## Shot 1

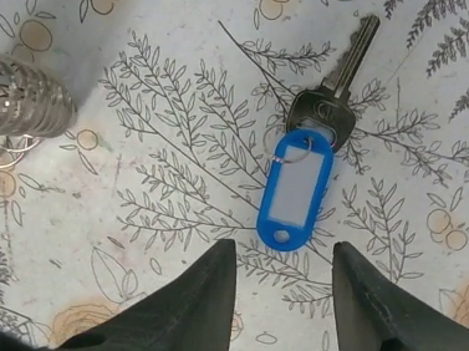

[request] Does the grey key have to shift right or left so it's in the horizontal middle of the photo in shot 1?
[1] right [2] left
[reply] 2
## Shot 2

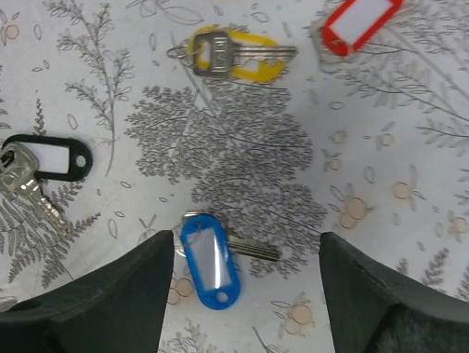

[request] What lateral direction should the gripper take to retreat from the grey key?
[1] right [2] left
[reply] 1
